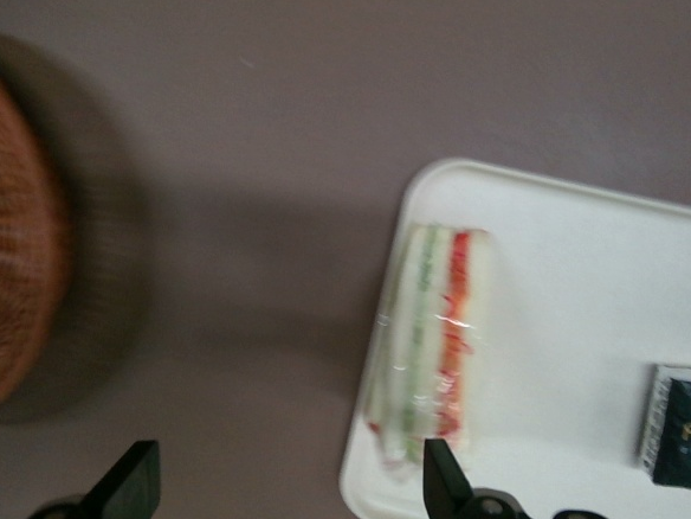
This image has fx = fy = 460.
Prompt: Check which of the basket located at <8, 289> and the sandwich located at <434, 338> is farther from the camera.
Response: The basket.

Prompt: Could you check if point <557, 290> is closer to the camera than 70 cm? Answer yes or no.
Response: Yes.

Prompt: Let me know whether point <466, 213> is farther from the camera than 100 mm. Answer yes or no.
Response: Yes.

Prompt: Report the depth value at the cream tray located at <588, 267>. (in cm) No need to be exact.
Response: 29 cm.

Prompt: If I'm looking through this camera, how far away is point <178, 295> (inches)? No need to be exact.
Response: 13 in.

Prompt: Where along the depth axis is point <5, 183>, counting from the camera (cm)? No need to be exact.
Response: 30 cm.

